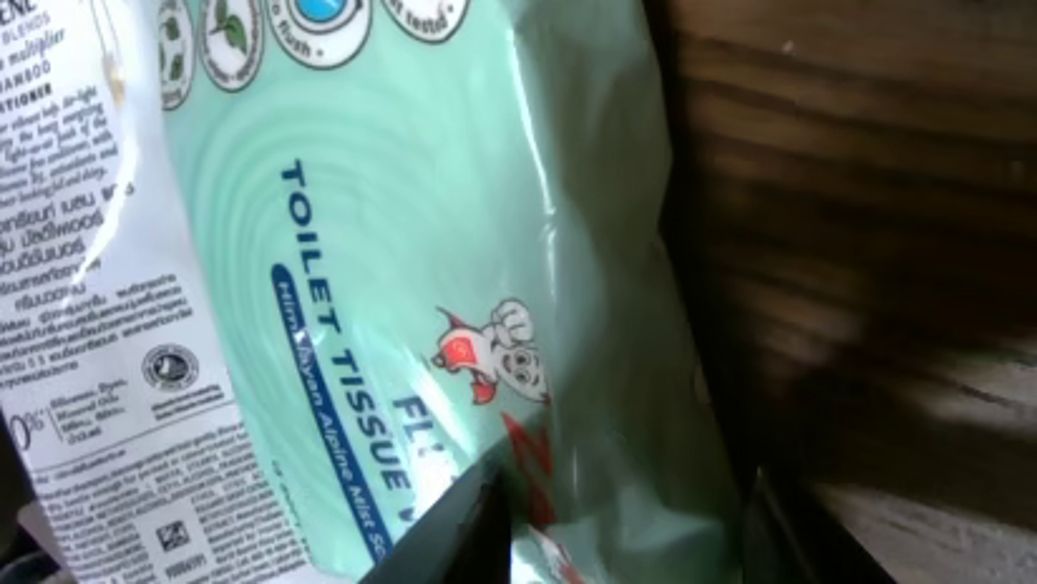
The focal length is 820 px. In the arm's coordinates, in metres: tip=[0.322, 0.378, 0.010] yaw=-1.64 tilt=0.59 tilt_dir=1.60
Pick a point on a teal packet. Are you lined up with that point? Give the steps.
Teal packet: at (414, 89)
Going straight down, the gripper lands at: (625, 507)
Gap right in the picture: about -0.021 m
Gap up in the picture: about 0.048 m
Picture right, in the arm's axes = (cos(yaw), sin(yaw)) = (cos(-1.64), sin(-1.64)) = (-0.069, -0.998)
Picture up, in the arm's axes = (-sin(yaw), cos(yaw)) = (0.998, -0.069)
Move = gap right * picture right + gap up * picture up = -0.021 * (-0.069, -0.998) + 0.048 * (0.998, -0.069) = (0.049, 0.018) m
New position = tip + move = (0.322, 0.378) + (0.049, 0.018) = (0.371, 0.396) m
Distance to move = sqrt(0.049^2 + 0.018^2) = 0.052 m
Lined up (within 0.02 m)? 0.052 >= 0.02, so no
